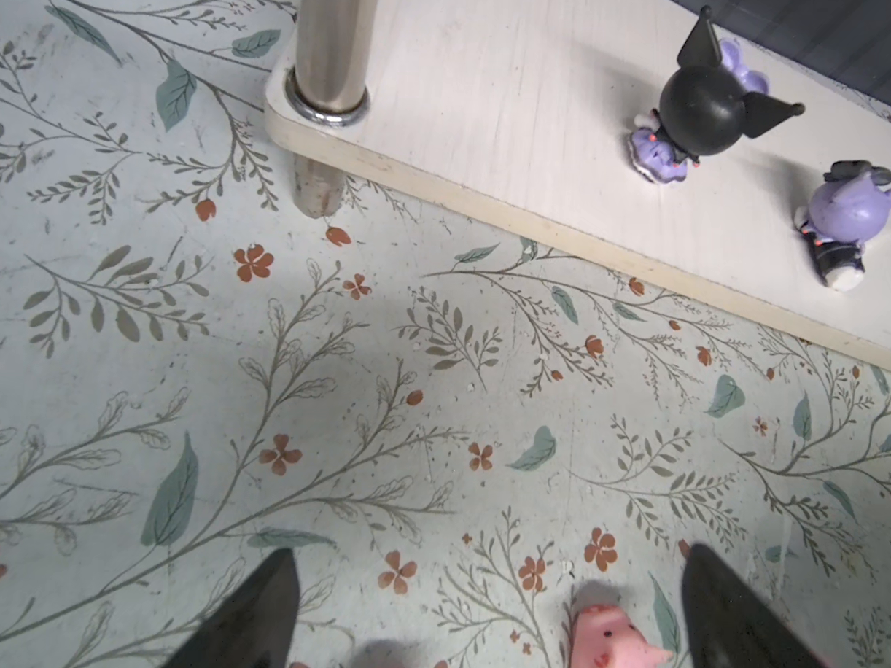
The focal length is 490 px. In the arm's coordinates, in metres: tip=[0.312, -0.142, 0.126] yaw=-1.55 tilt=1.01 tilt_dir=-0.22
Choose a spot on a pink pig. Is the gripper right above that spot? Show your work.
Pink pig: pixel (613, 656)
Going straight down, the gripper lands at: (379, 583)
Gap right in the picture ~ 0.085 m
Gap up in the picture ~ -0.024 m
Picture right, in the arm's axes = (cos(yaw), sin(yaw)) = (cos(-1.55), sin(-1.55)) = (0.021, -1.000)
Picture up, in the arm's axes = (-sin(yaw), cos(yaw)) = (1.000, 0.021)
Move = gap right * picture right + gap up * picture up = 0.085 * (0.021, -1.000) + (-0.024) * (1.000, 0.021) = (-0.022, -0.086) m
Target = tip + move = (0.312, -0.142) + (-0.022, -0.086) = (0.290, -0.228) m
Distance to move = sqrt((-0.022)**2 + (-0.086)**2) = 0.089 m
Lined up (within 0.02 m)? 0.089 >= 0.02, so no
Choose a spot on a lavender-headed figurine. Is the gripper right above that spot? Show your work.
Lavender-headed figurine: pixel (841, 219)
Going straight down, the gripper lands at: (379, 583)
Gap right in the picture ~ 0.197 m
Gap up in the picture ~ 0.145 m
Picture right, in the arm's axes = (cos(yaw), sin(yaw)) = (cos(-1.55), sin(-1.55)) = (0.021, -1.000)
Picture up, in the arm's axes = (-sin(yaw), cos(yaw)) = (1.000, 0.021)
Move = gap right * picture right + gap up * picture up = 0.197 * (0.021, -1.000) + 0.145 * (1.000, 0.021) = (0.149, -0.194) m
Target = tip + move = (0.312, -0.142) + (0.149, -0.194) = (0.461, -0.336) m
Distance to move = sqrt(0.149**2 + (-0.194)**2) = 0.245 m
Lined up (within 0.02 m)? 0.245 >= 0.02, so no
